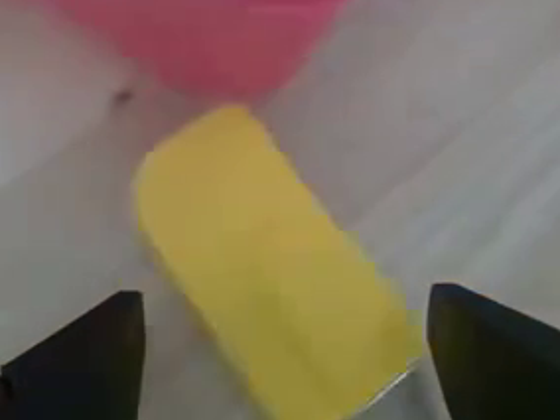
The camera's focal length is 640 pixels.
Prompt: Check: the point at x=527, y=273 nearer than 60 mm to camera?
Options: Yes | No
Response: No

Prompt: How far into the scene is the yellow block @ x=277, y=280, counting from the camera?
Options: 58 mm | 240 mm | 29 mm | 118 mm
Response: 118 mm

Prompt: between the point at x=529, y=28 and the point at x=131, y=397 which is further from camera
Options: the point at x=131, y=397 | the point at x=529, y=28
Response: the point at x=529, y=28

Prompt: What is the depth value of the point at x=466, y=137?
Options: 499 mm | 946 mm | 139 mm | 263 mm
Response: 139 mm

